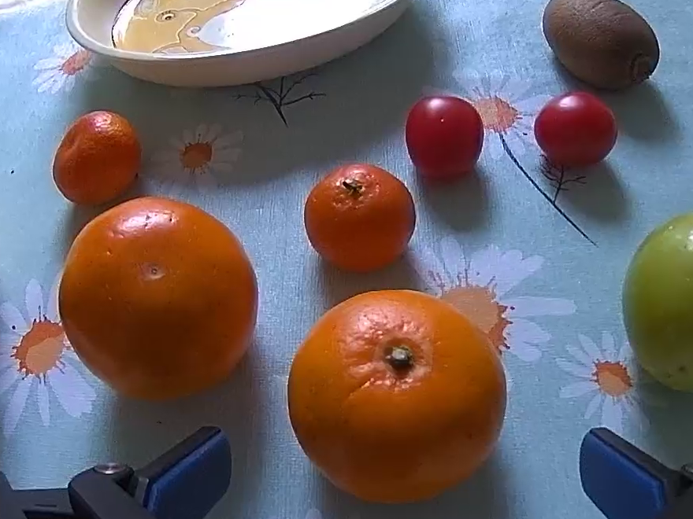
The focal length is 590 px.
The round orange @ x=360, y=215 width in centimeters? 3.6 cm
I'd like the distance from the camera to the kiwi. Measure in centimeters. 23.9 cm
